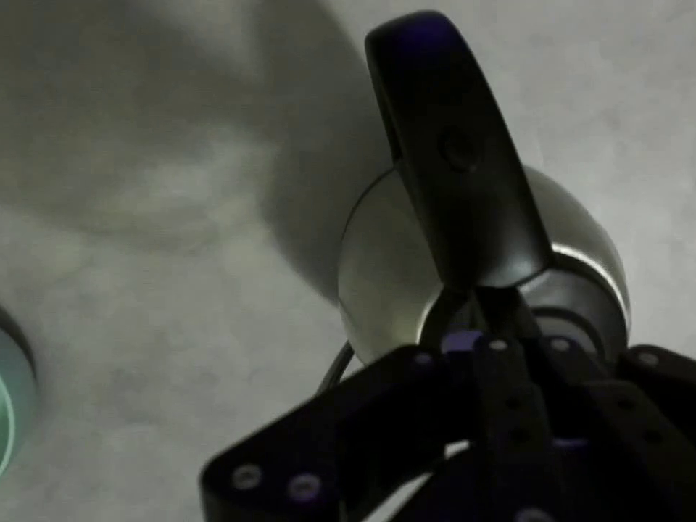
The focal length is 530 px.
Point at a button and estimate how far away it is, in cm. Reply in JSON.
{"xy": [457, 147], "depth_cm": 17.9}
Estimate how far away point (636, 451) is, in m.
0.085
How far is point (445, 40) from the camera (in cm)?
18.4
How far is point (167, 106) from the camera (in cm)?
38.8
